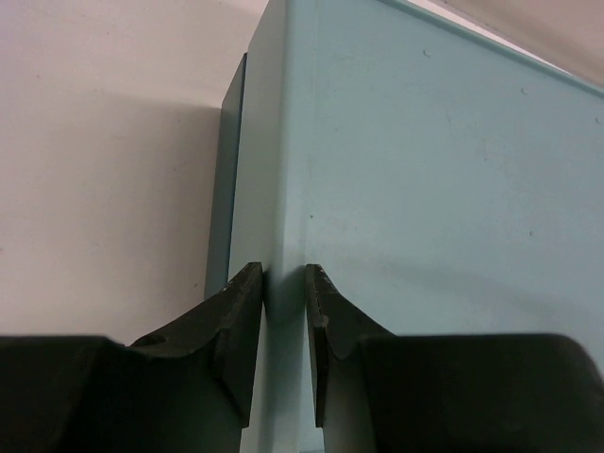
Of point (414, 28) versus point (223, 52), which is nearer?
point (414, 28)

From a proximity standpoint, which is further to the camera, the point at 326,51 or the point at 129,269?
the point at 129,269

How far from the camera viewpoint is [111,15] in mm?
298

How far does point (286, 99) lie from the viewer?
0.543 ft

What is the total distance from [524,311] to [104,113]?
32.9cm

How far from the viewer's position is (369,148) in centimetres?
20.8

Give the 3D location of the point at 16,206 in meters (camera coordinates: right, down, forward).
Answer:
(-0.198, -0.018, 0.251)

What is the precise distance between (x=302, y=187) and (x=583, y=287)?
8.48 inches

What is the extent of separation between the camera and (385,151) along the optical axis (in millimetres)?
211

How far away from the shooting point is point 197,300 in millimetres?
288

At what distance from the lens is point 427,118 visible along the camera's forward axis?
225 mm

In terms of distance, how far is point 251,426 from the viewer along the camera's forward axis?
8.7cm

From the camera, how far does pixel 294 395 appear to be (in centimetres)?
13.4

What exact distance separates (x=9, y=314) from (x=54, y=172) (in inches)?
3.97

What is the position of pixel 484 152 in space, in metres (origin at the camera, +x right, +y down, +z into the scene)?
(0.116, -0.051, 0.236)

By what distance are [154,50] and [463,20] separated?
0.403 meters

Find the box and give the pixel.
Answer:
[434, 190]

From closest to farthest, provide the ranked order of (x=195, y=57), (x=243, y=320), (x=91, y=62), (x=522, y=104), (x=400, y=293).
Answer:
1. (x=243, y=320)
2. (x=400, y=293)
3. (x=522, y=104)
4. (x=91, y=62)
5. (x=195, y=57)
